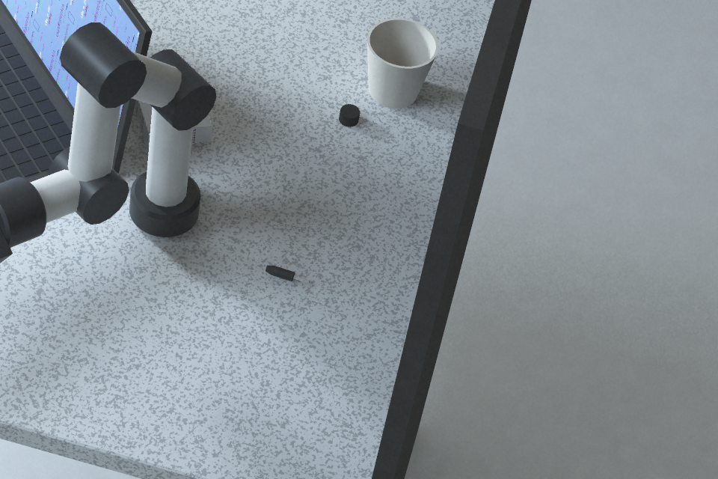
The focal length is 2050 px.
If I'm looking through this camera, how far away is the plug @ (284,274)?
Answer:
~215 centimetres
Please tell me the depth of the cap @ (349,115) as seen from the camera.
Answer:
~230 centimetres
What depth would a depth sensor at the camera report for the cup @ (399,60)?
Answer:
~236 centimetres
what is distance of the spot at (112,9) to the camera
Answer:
~212 centimetres
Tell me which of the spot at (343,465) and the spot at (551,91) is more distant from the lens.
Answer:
the spot at (551,91)
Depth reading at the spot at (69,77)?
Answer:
~224 centimetres
